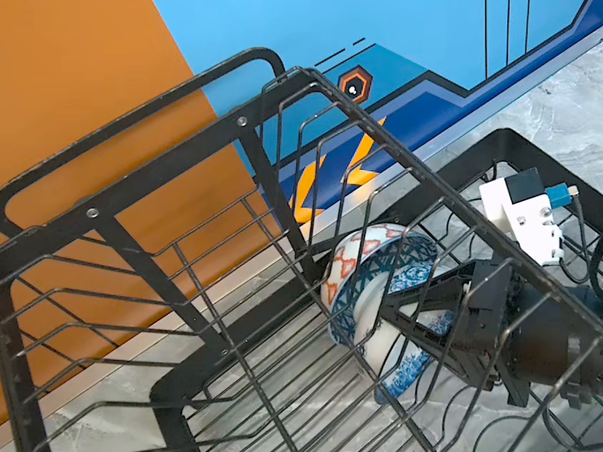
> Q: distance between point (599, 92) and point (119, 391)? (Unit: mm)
631 millimetres.
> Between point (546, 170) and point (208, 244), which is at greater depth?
Point (208, 244).
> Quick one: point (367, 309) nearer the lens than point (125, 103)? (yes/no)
Yes.
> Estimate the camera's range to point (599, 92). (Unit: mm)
547 millimetres.
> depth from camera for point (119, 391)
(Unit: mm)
528 millimetres.
